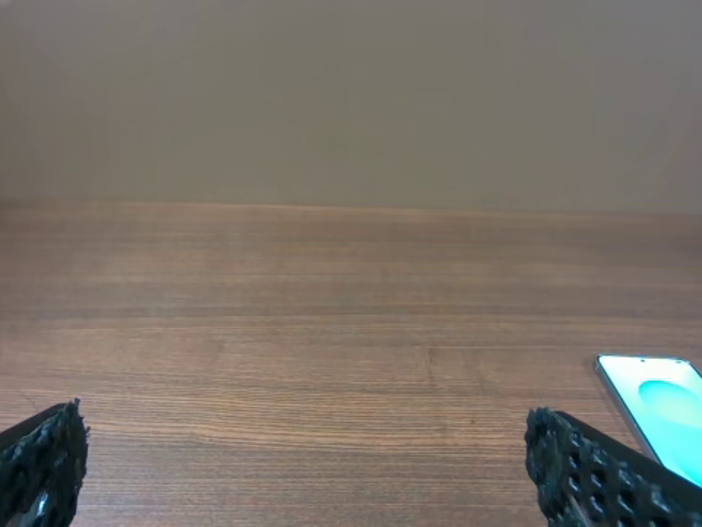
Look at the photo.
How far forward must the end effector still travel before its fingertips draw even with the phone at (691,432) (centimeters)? 15.3 centimeters ahead.
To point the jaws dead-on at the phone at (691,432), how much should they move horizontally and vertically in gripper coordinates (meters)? The gripper should go 0.241 meters to the right and 0.157 meters down.
